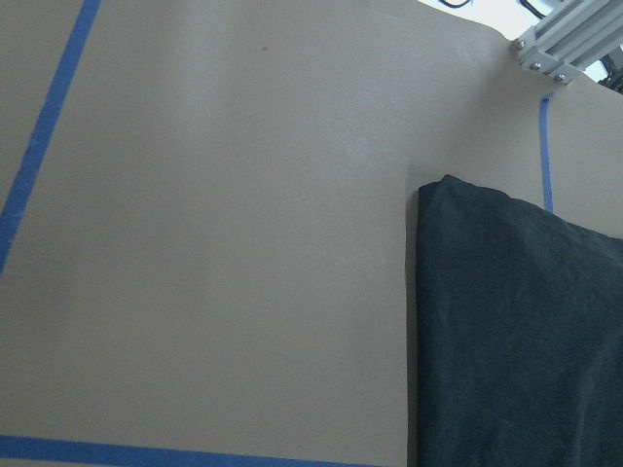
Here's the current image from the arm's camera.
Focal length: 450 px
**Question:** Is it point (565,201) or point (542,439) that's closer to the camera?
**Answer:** point (542,439)

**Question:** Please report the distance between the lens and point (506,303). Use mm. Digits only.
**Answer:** 354

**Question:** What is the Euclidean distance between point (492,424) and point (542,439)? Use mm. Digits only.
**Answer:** 45

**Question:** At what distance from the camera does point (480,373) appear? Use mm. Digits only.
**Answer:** 325

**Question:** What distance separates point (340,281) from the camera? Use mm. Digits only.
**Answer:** 312

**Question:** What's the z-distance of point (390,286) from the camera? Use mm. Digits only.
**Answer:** 325

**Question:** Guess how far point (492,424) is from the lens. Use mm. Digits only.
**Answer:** 318

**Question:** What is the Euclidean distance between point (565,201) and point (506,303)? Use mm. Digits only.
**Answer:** 135

